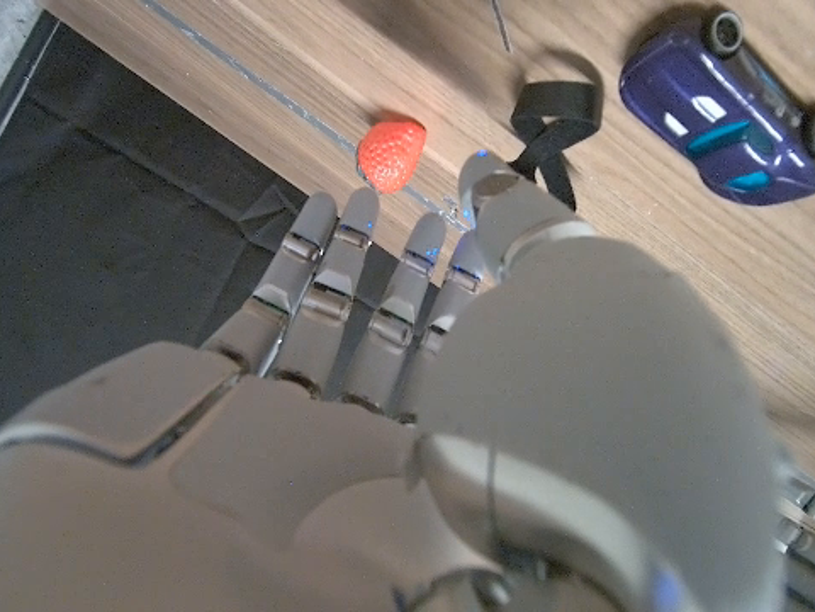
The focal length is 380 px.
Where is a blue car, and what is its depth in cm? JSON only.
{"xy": [732, 113], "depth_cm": 11.1}
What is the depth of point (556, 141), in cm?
16.6
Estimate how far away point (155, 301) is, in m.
0.57
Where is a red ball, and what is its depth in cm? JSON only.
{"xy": [391, 150], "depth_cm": 23.3}
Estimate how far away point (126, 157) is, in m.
0.56
